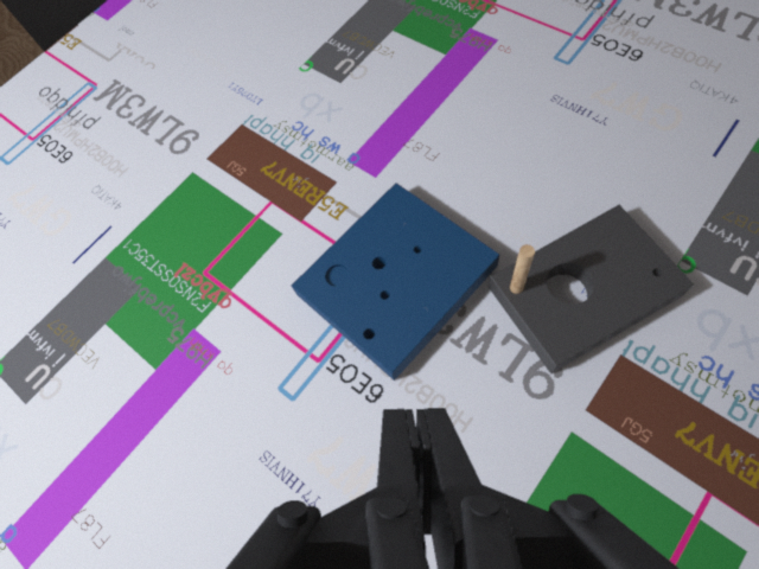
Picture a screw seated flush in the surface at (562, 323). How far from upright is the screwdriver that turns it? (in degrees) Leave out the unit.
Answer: 0
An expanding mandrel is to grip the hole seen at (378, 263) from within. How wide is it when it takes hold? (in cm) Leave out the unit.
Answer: 1.0
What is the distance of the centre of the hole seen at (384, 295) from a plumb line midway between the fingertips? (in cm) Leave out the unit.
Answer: 12.5
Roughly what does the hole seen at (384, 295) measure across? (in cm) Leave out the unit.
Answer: 0.7
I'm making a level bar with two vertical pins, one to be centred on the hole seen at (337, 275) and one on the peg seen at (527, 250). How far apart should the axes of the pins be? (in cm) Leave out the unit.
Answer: 11.9
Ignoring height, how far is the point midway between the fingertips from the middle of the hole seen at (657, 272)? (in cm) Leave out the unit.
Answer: 19.4
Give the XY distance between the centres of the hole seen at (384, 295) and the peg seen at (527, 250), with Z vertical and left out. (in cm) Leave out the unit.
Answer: 8.5
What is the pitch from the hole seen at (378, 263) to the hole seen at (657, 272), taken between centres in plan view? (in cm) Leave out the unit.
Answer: 17.8
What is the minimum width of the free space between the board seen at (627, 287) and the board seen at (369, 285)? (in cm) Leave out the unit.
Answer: 0.5
